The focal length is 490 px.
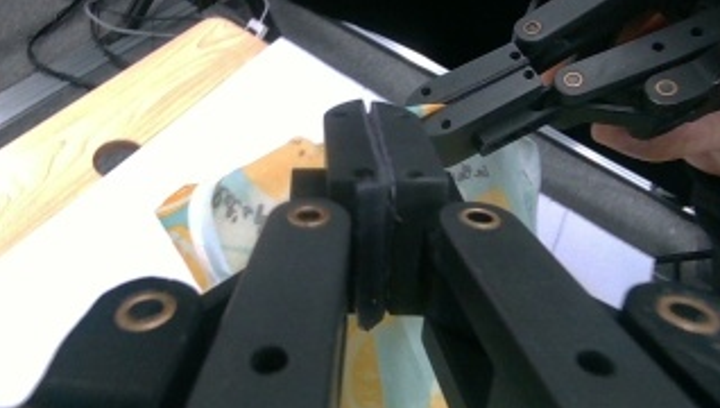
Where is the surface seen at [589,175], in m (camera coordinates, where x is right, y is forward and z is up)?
(0.701, 1.539, 0.087)

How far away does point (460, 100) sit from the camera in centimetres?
14.7

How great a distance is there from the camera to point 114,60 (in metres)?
1.334

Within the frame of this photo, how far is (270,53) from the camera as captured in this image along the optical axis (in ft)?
1.890

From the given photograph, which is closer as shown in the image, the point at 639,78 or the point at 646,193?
the point at 639,78

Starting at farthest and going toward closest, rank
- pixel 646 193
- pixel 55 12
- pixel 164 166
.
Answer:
pixel 646 193 > pixel 55 12 > pixel 164 166

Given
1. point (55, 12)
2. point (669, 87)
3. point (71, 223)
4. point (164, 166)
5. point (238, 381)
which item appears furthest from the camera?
point (55, 12)

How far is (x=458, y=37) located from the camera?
4.742ft

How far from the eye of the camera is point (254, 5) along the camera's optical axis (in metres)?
1.557

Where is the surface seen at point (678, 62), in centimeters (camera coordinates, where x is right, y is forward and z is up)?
(8.5, 13.4, 3.8)

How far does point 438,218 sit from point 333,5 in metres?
1.617

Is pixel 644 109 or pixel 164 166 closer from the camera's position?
pixel 644 109

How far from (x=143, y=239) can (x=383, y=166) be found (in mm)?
357

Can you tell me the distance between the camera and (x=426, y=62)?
1.594m

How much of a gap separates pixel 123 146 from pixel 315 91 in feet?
0.707

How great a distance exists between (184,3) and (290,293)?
5.600ft

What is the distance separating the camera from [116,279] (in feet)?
1.221

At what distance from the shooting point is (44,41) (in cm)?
129.1

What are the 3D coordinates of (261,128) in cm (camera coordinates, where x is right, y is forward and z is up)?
(-10.3, 50.7, 7.9)

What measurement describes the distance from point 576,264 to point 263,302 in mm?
519

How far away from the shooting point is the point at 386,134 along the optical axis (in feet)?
0.337

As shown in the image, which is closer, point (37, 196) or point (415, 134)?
point (415, 134)

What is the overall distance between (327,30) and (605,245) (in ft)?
4.435
